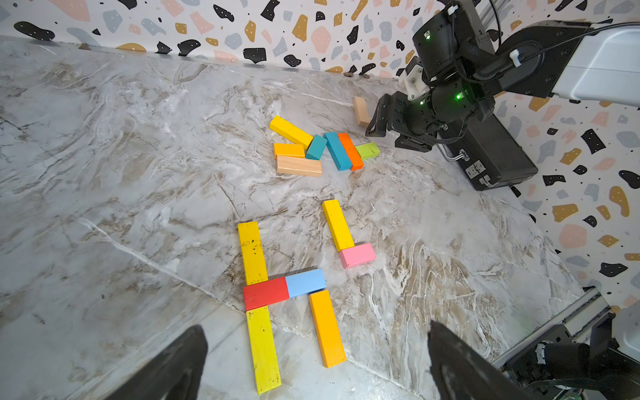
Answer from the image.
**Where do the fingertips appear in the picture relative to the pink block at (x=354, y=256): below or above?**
below

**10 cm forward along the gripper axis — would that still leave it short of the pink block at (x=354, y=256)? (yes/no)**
yes

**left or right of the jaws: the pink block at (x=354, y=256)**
right

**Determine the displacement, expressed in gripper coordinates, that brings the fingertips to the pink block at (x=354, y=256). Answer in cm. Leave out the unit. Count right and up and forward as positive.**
[6.6, -15.2, 24.3]

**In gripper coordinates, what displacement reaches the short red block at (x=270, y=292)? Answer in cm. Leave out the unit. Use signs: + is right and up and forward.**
[-6.4, -15.4, 16.9]

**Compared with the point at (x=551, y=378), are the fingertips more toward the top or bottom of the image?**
top

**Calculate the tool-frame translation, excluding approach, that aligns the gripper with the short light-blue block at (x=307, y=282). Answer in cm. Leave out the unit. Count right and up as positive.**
[-1.2, -15.8]

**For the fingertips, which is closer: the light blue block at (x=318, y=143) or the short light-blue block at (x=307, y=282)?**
short light-blue block

